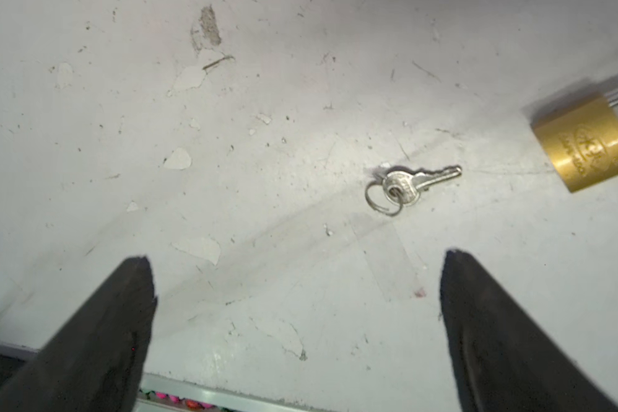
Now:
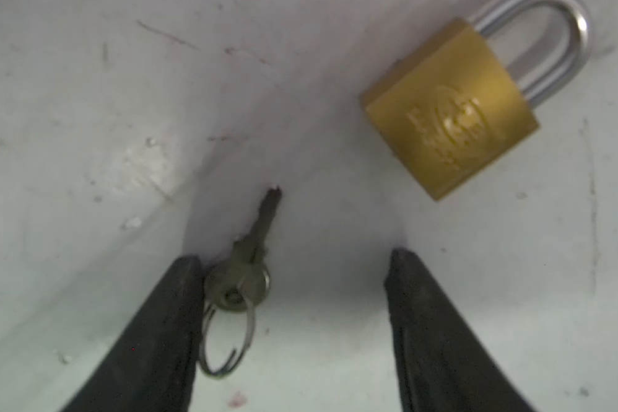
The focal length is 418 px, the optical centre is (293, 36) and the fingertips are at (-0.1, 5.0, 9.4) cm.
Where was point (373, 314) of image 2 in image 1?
[518, 262]
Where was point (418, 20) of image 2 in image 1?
[572, 89]
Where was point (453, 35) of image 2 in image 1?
[592, 100]
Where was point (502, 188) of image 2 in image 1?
out of view
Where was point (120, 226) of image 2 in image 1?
[377, 165]
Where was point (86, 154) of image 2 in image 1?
[369, 122]
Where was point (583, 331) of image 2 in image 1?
out of view
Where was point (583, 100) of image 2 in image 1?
out of view
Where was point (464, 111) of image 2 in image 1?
[593, 143]
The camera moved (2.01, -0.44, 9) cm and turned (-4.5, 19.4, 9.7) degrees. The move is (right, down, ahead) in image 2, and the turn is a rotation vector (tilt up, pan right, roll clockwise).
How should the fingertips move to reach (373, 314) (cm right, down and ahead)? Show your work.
In image 1: (518, 262)
Lens distortion: small
Without the rotation = (518, 262) rotated by (4.5, -19.4, -9.7) degrees = (381, 174)
Shift in y = 174 - 314 = -140 px
Pixels from centre = 174 - 36 = 138 px
Depth = (focal length × move down - pixels from centre × move ahead) / shift = (418 × (-0.44) - 138 × 9) / (-140) = (-183.92 - 1242) / (-140) = -1425.92 / (-140) = 10.2 cm
Right of the camera ≈ 1.9 cm
Down from the camera ≈ 6.4 cm
Offset = (right, down, depth) - fingertips = (1.9, 6.4, 10.2) - (-0.1, 5.0, 9.4) = (2.0, 1.4, 0.8) cm
Between the fingers? maybe
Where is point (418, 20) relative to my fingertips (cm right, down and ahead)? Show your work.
In image 1: (572, 89)
Lens distortion: small
Without the rotation = (572, 89) rotated by (4.5, -19.4, -9.7) degrees = (401, 21)
Shift in x = 401 - 418 = -17 px
Pixels from centre = 401 - 293 = 108 px
Depth = (focal length × move right - pixels from centre × move ahead) / shift = (418 × 2.01 - 108 × 9) / (-17) = (840.18 - 972) / (-17) = -131.82 / (-17) = 7.8 cm
Right of the camera = (x - centre x) × depth / focal length = (418 - 293) × 7.8 / 418 = 2.3 cm
Down from the camera = (y - centre y) × depth / focal length = (20 - 36) × 7.8 / 418 = -0.3 cm
Offset = (right, down, depth) - fingertips = (2.3, -0.3, 7.8) - (-0.1, 5.0, 9.4) = (2.4, -5.3, -1.6) cm
Between the fingers? no
